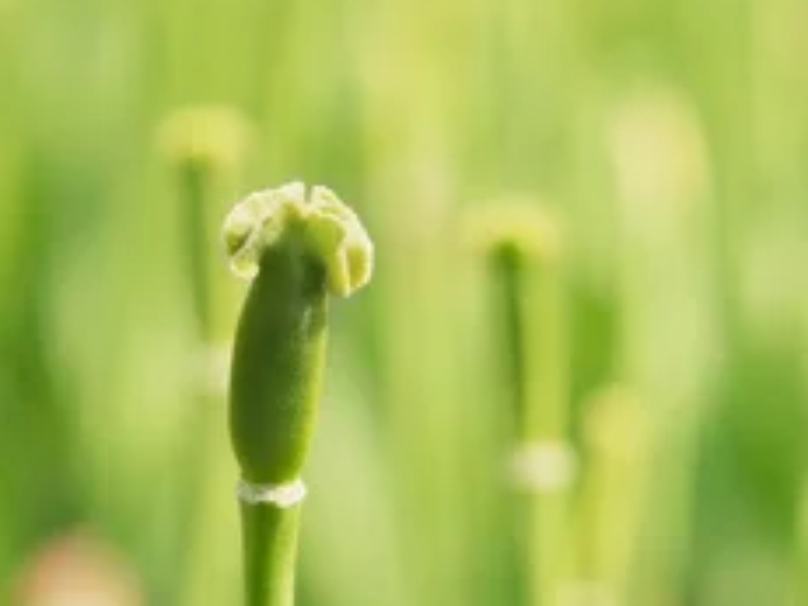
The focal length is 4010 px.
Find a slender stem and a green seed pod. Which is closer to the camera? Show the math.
Slender stem: at (540, 513), depth ≈ 63.2 cm
Green seed pod: at (285, 320), depth ≈ 46.8 cm
Depths: 46.8 < 63.2
Closer to the camera: green seed pod
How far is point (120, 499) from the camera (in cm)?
117.3
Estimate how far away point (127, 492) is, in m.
1.175
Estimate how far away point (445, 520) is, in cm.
107.8
